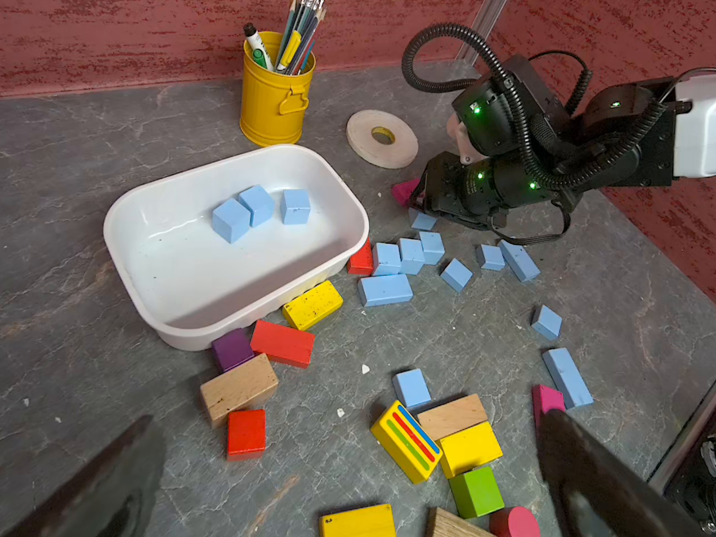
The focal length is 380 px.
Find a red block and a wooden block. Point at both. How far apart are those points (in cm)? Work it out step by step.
Red block: at (286, 343), depth: about 37.3 cm
Wooden block: at (241, 388), depth: about 32.5 cm
Gap in the image plane: about 3.7 cm
Depth gap = 37.3 - 32.5 = 4.8 cm
Distance = sqrt(gap in the image plane^2 + depth gap^2) = sqrt(3.7^2 + 4.8^2) = 6.1 cm
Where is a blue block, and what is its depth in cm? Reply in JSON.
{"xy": [556, 357], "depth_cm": 45.2}
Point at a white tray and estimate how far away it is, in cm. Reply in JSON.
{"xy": [204, 285], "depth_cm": 39.7}
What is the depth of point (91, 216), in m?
0.411
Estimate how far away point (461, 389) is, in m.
0.412
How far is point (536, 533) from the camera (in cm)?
32.1
